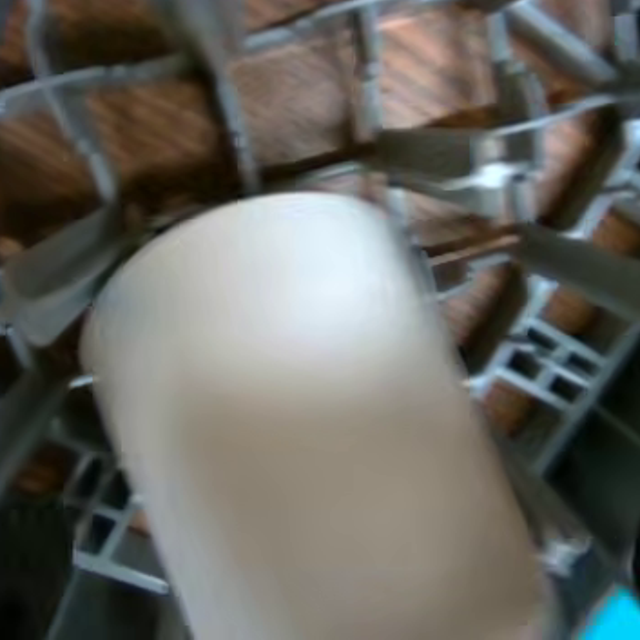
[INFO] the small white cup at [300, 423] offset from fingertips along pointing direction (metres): 0.005
